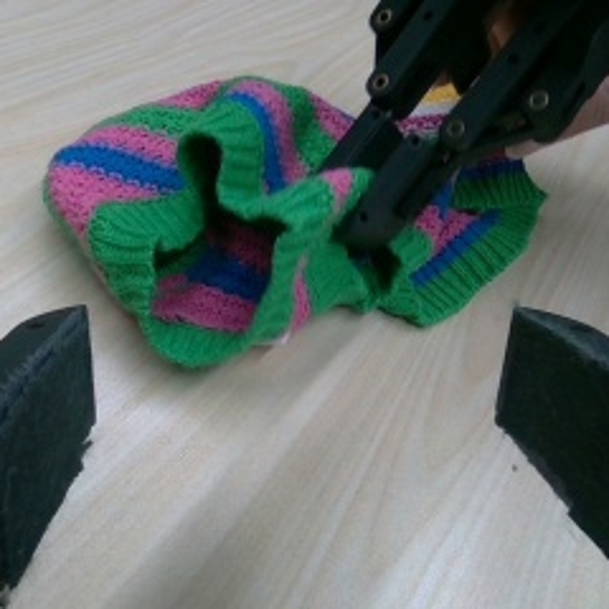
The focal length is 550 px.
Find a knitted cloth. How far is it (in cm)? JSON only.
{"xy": [194, 201], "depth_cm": 17.9}
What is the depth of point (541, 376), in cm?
8.3
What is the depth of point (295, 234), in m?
0.148
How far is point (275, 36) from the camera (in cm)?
34.3
